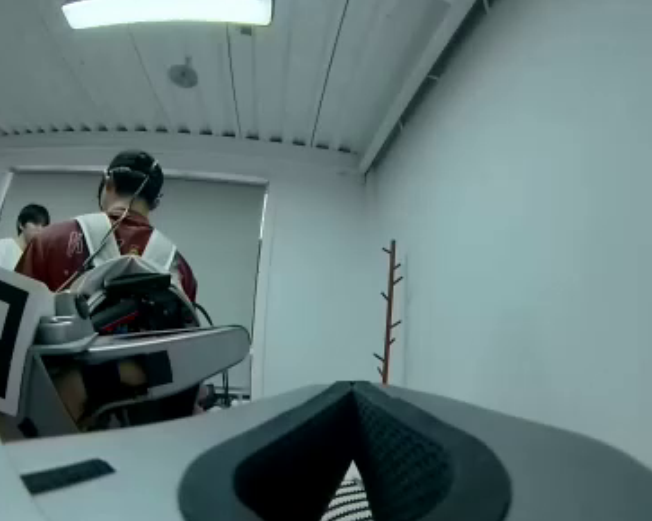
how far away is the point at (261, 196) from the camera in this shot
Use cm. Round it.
approximately 268 cm
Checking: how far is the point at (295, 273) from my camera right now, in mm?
approximately 2424 mm
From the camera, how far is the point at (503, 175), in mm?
approximately 1035 mm
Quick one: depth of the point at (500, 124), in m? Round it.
approximately 1.05 m
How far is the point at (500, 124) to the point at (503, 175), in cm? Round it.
approximately 27 cm
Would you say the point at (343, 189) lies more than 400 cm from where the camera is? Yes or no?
no
